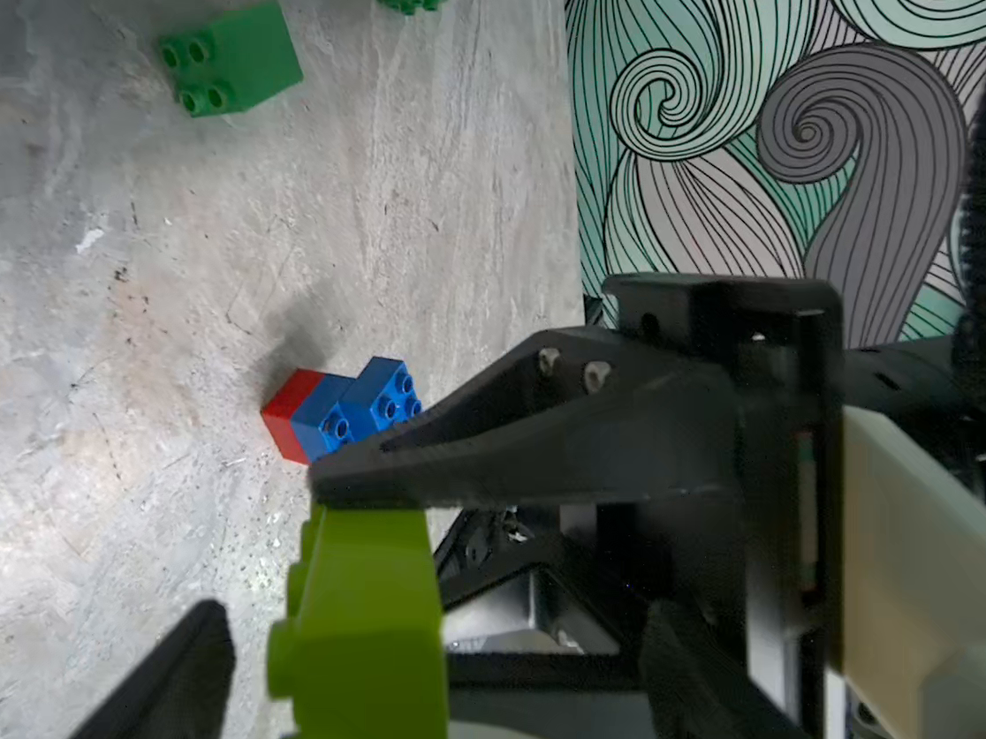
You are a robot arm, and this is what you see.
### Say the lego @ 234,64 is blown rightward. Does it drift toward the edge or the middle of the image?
the middle

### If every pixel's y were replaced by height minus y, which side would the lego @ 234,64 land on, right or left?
left

